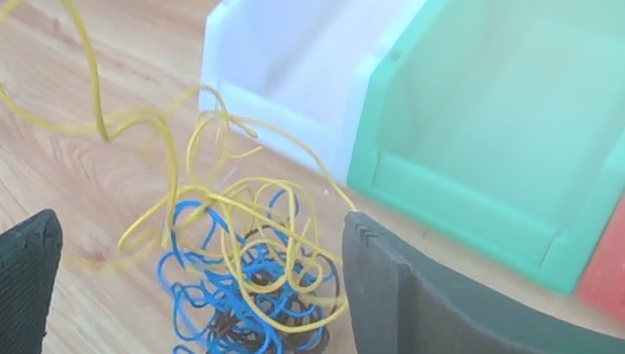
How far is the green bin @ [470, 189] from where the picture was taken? About 29.9 centimeters from the camera.
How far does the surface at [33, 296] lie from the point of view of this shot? About 12.0 centimeters.
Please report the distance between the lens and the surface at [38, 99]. Roughly 48.7 centimeters from the viewpoint.
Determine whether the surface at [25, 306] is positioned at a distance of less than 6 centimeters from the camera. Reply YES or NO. NO.
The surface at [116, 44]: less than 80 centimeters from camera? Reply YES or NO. YES.
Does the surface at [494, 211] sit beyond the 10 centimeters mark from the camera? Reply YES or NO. YES.
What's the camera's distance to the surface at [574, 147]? 34.5 centimeters from the camera.
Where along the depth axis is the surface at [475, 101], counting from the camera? I'd say 37.4 centimeters.
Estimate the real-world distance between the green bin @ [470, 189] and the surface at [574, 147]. It comes to 8.3 centimeters.
